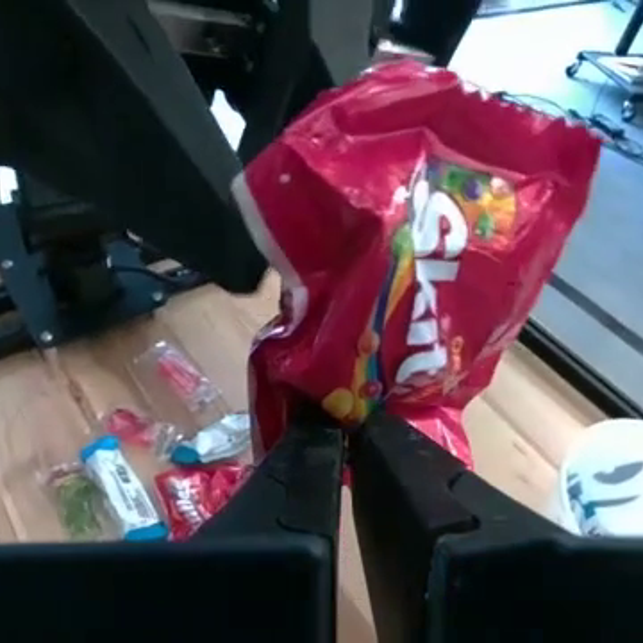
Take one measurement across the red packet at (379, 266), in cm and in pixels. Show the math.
True size ≈ 5.8 cm
Endpoints: (322, 407), (457, 77)
Size in pixels = √((457 − 322)² + (407 − 77)²) = 357 px
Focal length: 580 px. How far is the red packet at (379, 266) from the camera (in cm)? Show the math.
Depth = focal length × true size / size in pixels = 580 × 5.8 / 357 = 9.4 cm
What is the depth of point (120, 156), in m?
0.101
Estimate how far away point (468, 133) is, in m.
0.097
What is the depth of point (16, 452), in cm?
45.3
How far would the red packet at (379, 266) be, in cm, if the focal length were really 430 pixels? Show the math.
Depth = focal length × true size / size in pixels = 430 × 5.8 / 357 = 7.0 cm
